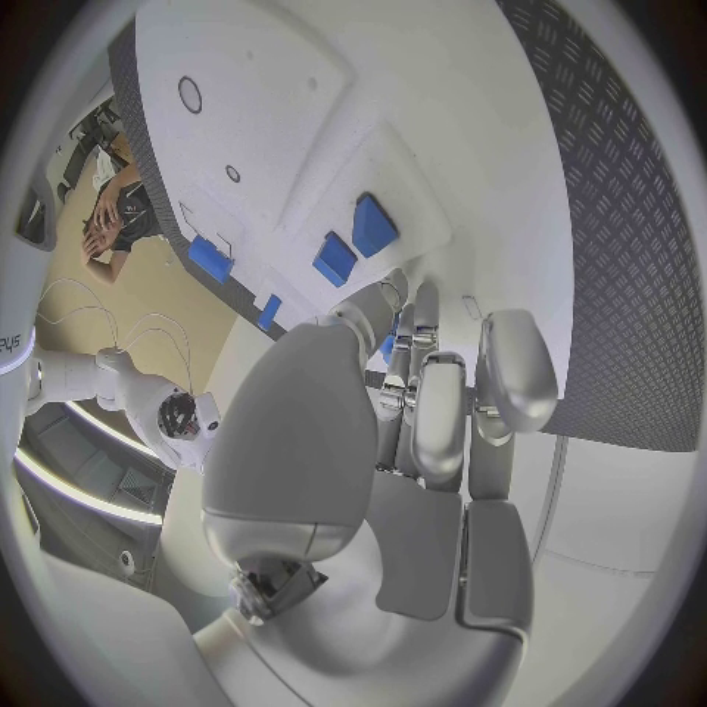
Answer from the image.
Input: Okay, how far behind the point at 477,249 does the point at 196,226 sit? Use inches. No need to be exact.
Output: 3 in.
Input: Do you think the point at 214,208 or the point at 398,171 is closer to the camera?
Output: The point at 398,171.
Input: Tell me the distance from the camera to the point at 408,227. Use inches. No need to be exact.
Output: 3 in.
